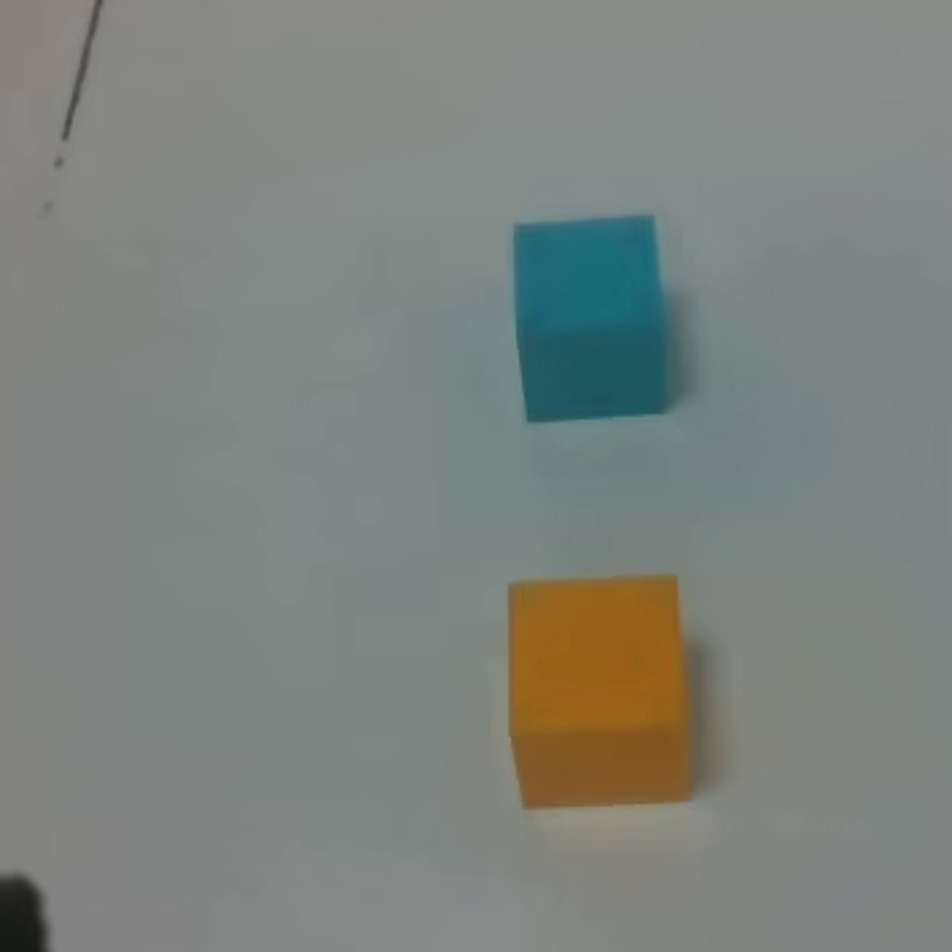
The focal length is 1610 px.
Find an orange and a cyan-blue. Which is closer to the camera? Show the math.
Orange: at (601, 689), depth ≈ 36.4 cm
Cyan-blue: at (590, 318), depth ≈ 43.3 cm
Comparison: 36.4 < 43.3
Closer: orange
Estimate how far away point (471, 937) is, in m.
0.365
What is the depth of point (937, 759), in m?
0.386
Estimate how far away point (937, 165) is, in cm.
52.0
